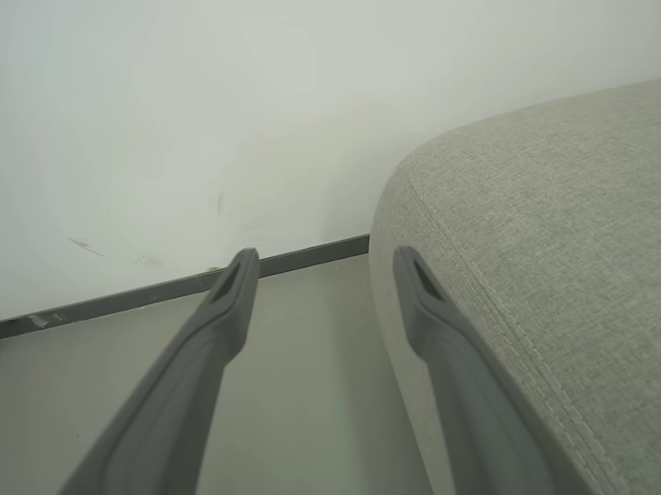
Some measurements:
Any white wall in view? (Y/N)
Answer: Y.
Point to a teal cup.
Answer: Not visible.
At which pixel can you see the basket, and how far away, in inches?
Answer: Not found.
